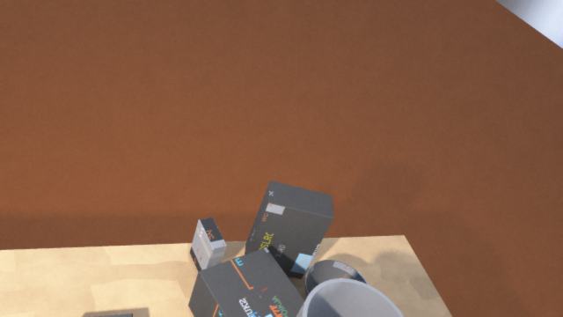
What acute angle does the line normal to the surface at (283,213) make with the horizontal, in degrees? 0
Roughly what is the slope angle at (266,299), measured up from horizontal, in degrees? 0
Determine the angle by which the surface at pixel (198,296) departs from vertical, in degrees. 0
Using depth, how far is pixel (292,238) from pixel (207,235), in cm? 10.5
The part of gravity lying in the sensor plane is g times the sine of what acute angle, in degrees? 53
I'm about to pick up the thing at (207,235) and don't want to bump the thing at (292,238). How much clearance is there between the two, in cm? 4.1
